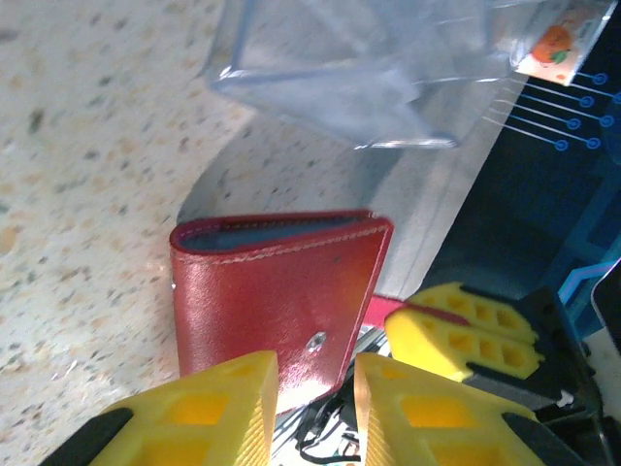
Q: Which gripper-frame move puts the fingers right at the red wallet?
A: Left by 0.5 inches, then up by 0.2 inches, then forward by 1.3 inches.
